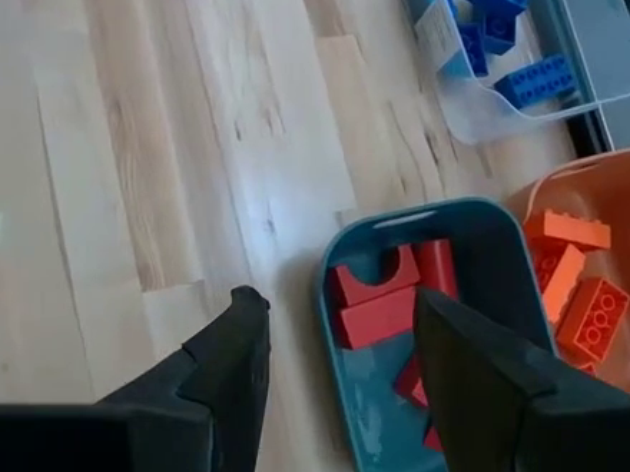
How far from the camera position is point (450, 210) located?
325 millimetres

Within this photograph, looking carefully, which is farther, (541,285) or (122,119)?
(541,285)

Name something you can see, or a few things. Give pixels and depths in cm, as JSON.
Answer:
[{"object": "teal bin", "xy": [474, 258], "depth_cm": 35.3}]

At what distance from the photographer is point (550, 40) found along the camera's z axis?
44.0 centimetres

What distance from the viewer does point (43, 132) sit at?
32.2 cm

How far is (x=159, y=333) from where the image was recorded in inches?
12.69

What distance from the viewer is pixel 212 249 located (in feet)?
1.121

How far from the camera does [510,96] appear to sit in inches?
16.20

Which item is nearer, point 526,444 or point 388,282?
point 526,444

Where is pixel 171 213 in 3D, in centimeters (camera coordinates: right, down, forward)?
(-10.6, -1.6, 33.7)

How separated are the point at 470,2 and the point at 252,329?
1.326 ft

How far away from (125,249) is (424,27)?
0.303 m

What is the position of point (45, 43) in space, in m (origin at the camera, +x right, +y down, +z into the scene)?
(-0.200, -0.142, 0.332)

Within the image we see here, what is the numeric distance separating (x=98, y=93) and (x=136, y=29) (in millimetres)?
61

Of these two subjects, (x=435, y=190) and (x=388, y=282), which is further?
(x=435, y=190)

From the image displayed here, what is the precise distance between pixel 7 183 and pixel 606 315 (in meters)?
0.480

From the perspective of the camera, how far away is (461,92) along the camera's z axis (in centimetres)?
37.7

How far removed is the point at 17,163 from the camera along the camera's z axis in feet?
1.031
